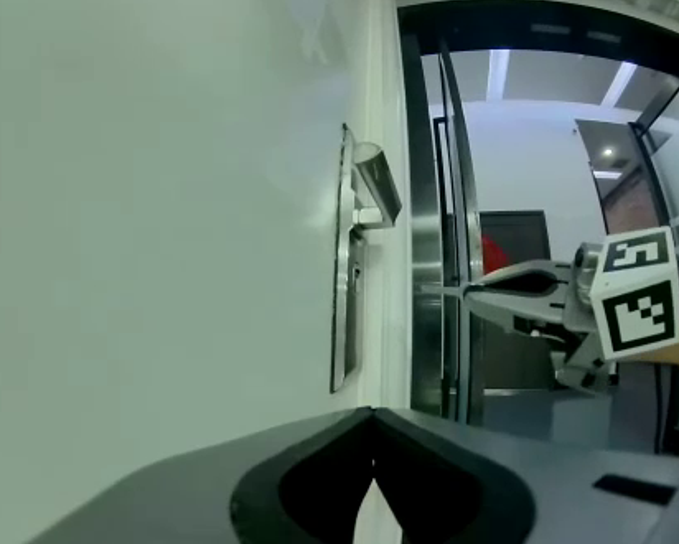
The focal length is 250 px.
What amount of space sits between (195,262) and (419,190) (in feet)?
2.090

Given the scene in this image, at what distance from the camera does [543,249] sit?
2567 mm

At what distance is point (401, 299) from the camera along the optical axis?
0.374 metres

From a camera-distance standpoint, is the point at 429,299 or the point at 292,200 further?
the point at 429,299

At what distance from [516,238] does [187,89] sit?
3.530 meters

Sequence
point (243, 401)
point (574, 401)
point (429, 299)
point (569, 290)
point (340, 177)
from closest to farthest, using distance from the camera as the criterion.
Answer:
point (243, 401) < point (569, 290) < point (340, 177) < point (429, 299) < point (574, 401)

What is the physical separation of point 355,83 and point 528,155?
393.8 cm

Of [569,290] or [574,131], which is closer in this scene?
[569,290]

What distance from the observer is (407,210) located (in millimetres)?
427

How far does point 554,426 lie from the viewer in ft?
5.942

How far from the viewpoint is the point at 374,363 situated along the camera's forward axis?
1.046 feet

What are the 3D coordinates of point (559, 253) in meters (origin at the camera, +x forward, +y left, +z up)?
(2.488, -2.811, 0.273)

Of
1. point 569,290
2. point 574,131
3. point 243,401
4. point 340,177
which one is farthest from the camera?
point 574,131

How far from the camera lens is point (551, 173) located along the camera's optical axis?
2686 millimetres

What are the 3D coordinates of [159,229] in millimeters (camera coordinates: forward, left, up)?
(103, 83, 20)

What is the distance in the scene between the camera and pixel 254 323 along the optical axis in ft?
0.523

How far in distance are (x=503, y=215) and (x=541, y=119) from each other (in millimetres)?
1985

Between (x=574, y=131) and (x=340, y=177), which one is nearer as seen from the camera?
(x=340, y=177)

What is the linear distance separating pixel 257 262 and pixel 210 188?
57 millimetres

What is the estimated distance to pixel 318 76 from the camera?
240 millimetres

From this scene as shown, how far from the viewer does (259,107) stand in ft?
0.532

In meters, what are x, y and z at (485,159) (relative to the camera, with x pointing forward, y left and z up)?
(3.053, -2.061, 1.663)

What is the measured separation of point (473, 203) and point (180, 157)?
71.2 cm
